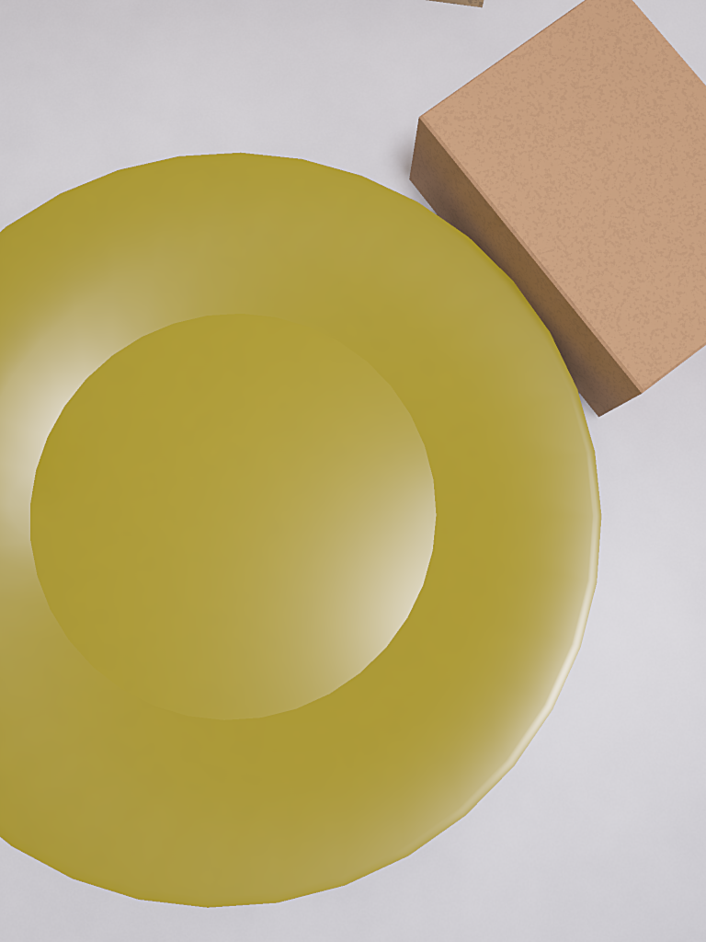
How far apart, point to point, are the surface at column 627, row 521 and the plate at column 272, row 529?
Approximately 121 millimeters

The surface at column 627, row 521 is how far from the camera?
Approximately 245 millimeters

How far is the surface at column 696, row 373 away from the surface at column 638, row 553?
Approximately 67 millimeters

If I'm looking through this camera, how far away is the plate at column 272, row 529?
Approximately 241 millimeters

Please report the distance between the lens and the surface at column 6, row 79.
Approximately 263 millimeters

